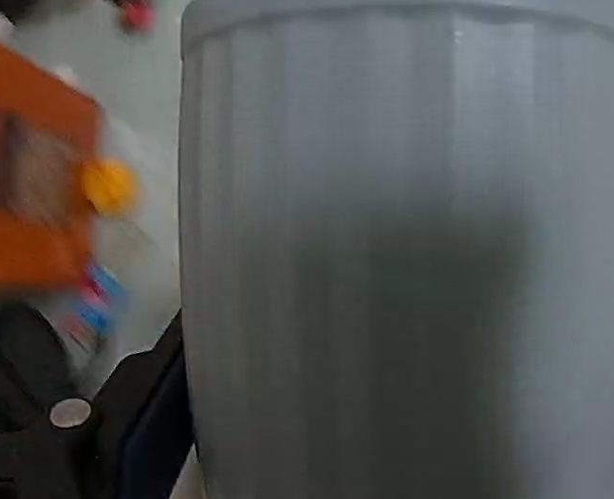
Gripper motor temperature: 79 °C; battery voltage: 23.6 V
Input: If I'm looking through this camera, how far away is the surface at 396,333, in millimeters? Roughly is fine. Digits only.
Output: 71
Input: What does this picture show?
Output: A grey, ribbed container fills most of the view, with a blurry orange box-like object and other colourful items on a pale surface to the left and part of a black gripper at the lower left.
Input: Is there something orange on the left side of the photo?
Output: Yes, there is an orange object on the left side.
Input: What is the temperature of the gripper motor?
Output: The gripper motor temperature is 79 °C.
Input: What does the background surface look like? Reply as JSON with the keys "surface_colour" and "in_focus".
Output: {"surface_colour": "pale grey", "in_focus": false}
